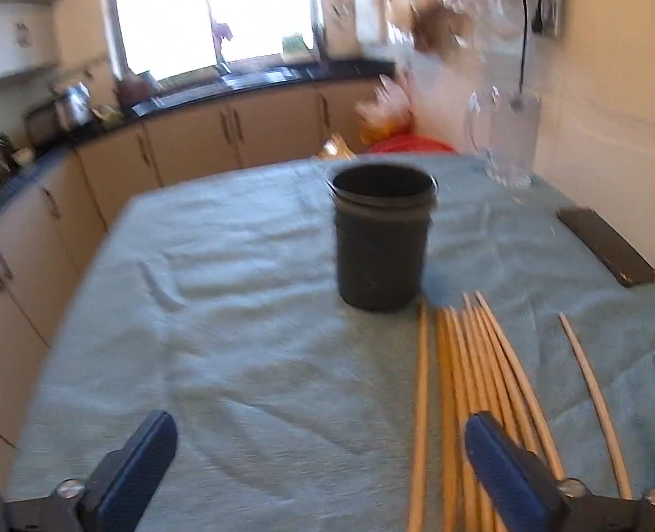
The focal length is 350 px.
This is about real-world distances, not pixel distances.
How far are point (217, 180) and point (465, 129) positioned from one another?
74.2 cm

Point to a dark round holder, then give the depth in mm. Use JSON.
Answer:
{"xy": [384, 242], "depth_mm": 243}

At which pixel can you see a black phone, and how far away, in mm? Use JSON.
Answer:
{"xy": [607, 245], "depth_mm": 344}

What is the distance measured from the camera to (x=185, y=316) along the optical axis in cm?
29.1

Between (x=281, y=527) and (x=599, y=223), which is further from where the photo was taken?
(x=599, y=223)

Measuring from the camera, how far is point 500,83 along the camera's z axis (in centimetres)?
70.5

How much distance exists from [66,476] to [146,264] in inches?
10.03

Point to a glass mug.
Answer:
(508, 146)

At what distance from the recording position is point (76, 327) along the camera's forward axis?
286 mm

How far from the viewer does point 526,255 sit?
0.342 metres

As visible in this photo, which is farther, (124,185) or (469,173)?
(124,185)

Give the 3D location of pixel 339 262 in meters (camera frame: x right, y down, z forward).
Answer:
(0.010, -0.003, 0.288)

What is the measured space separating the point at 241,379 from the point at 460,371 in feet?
0.517

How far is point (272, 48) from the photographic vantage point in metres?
1.705

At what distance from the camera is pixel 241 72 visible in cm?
155.9

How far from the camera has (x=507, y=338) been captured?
25.0 centimetres

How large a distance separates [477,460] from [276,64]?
6.769 feet

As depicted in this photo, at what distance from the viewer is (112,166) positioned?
130.2 centimetres

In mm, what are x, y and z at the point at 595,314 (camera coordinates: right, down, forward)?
(262, 37, 264)
